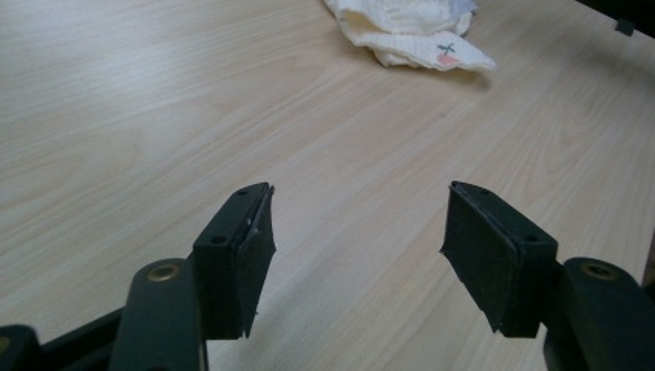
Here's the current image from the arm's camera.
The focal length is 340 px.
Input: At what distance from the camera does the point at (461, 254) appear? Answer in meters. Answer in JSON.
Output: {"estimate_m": 0.092}
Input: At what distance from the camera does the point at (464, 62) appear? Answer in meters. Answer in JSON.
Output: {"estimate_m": 0.268}
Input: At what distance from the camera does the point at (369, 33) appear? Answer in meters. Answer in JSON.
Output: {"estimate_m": 0.267}
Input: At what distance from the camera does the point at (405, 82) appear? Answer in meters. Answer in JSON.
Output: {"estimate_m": 0.262}
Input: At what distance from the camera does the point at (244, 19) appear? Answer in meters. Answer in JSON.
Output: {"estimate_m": 0.271}
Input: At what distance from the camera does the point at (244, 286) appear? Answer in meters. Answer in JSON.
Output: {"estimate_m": 0.072}
